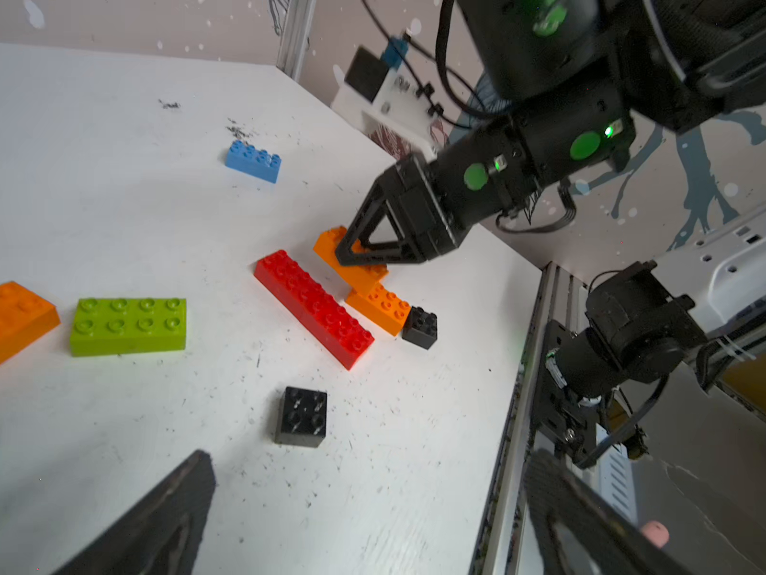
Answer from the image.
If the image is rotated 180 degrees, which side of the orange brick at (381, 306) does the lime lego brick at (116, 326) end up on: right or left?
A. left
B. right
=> B
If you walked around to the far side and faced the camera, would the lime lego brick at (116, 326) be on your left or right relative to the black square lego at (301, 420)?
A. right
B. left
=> A
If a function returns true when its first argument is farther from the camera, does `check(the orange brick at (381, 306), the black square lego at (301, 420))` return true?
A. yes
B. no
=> A
